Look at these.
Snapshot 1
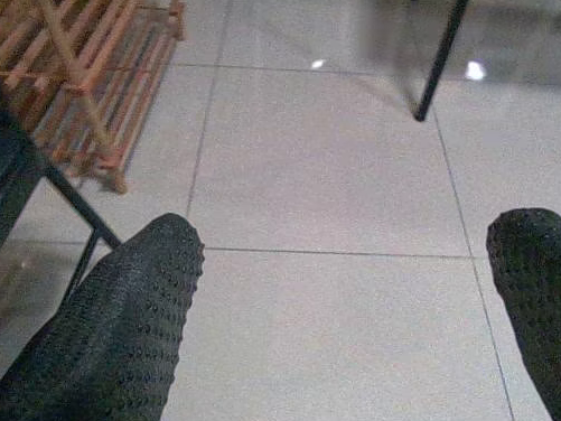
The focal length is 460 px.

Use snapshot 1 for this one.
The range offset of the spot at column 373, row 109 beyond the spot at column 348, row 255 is 201mm.
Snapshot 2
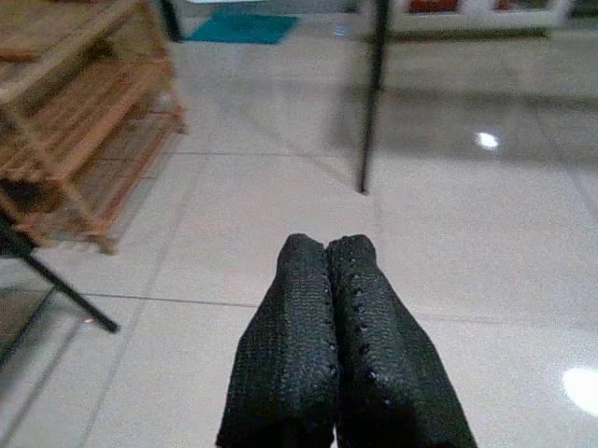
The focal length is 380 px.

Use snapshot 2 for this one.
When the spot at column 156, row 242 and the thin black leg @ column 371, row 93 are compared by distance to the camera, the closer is the thin black leg @ column 371, row 93.
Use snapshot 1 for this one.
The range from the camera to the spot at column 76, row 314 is 65mm.
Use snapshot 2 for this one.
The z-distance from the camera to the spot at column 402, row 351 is 60mm.
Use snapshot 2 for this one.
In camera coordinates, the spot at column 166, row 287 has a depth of 880mm.
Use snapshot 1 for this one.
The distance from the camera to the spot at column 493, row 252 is 96mm.
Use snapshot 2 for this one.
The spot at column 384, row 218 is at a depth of 952mm.
